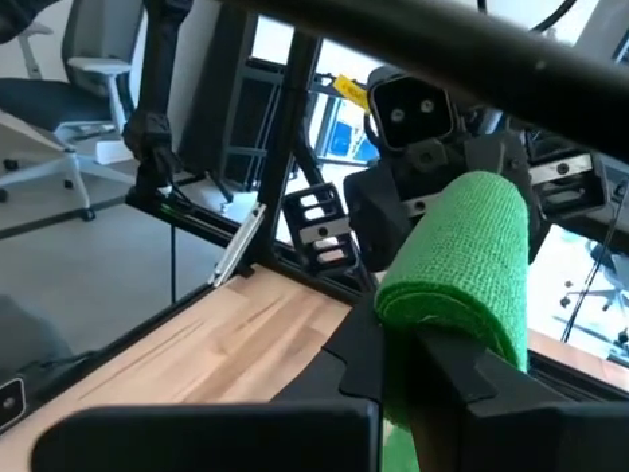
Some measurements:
Operator: ok so the point at 571,320 and the point at 428,268, which one is further away from the camera in this shot
Reply in plain English.
Robot: The point at 571,320 is further away.
Operator: ok so the point at 57,58 and the point at 311,308, which one is further away from the camera in this shot
Reply in plain English.
Robot: The point at 57,58 is further away.
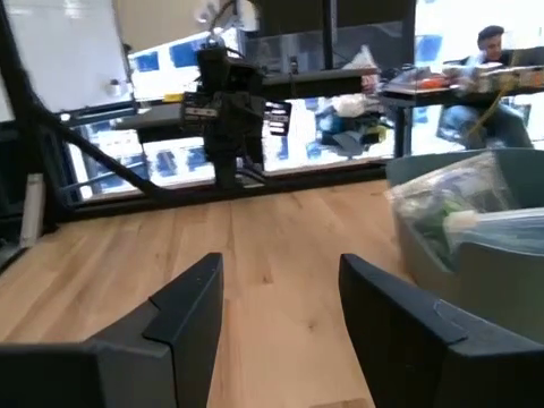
Operator: ok so the point at 262,192 and the point at 300,146, which one is further away from the camera in this shot
Reply in plain English.
Robot: The point at 300,146 is further away.
Operator: ok so the point at 439,211 and the point at 382,25, which one is further away from the camera in this shot
Reply in plain English.
Robot: The point at 382,25 is further away.
